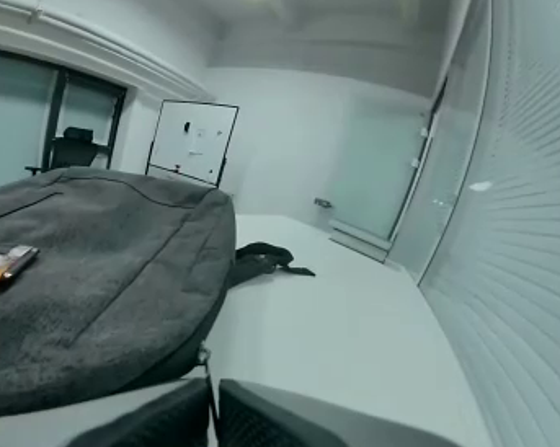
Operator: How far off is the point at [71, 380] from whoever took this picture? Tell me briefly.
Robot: Approximately 0.06m.
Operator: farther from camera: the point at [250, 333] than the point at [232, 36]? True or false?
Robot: false
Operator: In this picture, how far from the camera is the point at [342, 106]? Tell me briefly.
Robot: That's 2.92m.
